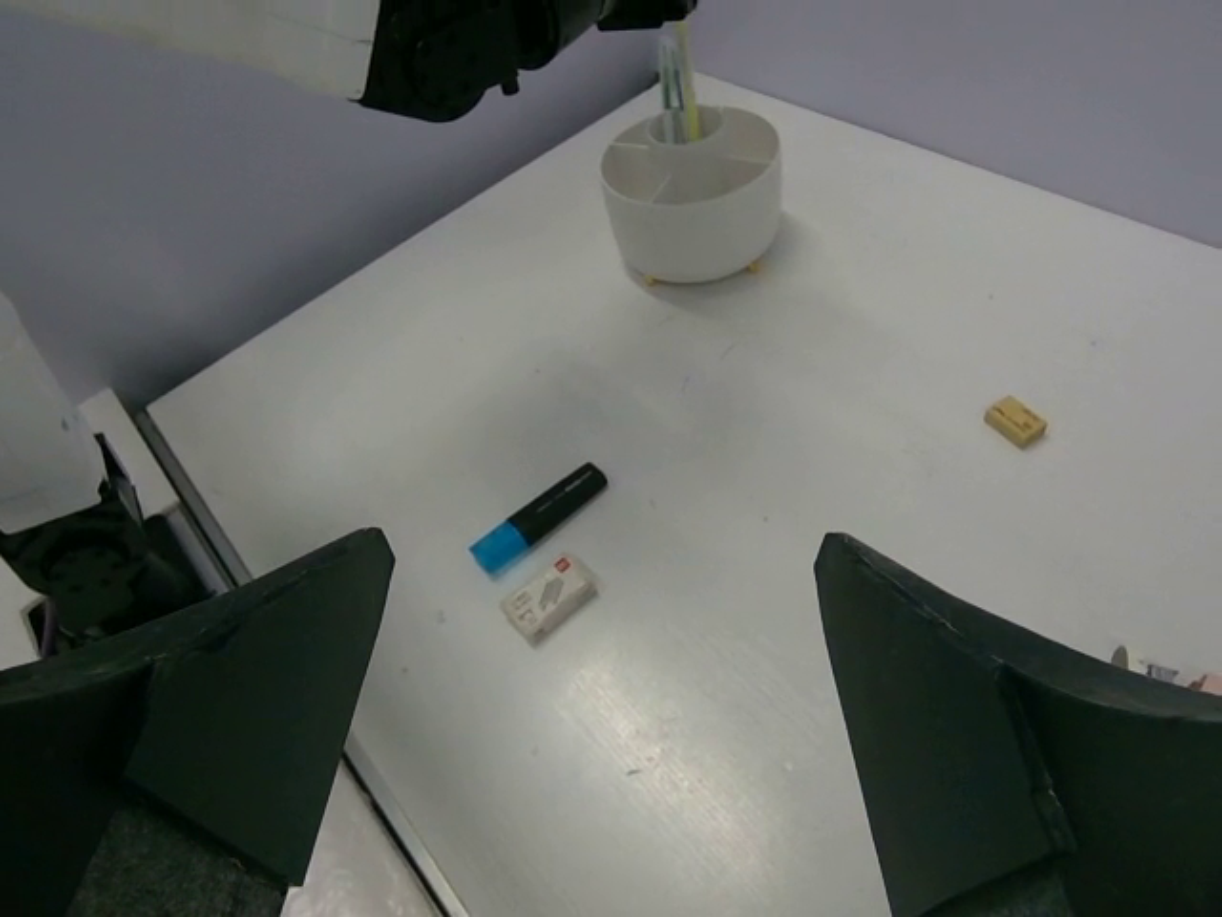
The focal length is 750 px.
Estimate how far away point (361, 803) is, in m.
0.421
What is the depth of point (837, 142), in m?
0.750
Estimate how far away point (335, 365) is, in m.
0.671
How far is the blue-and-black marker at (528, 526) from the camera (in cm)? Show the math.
True size ≈ 10.3 cm
Edge pixels: (480, 563), (601, 472)
Size in pixels = √((601 - 480)² + (563 - 472)²) = 151 px
Distance = focal length · true size / size in pixels = 750 · 10.3 / 151 = 51.2 cm
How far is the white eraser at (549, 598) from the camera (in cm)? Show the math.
True size ≈ 5.8 cm
Edge pixels: (514, 626), (587, 568)
Size in pixels = √((587 - 514)² + (626 - 568)²) = 93 px
Distance = focal length · true size / size in pixels = 750 · 5.8 / 93 = 46.8 cm
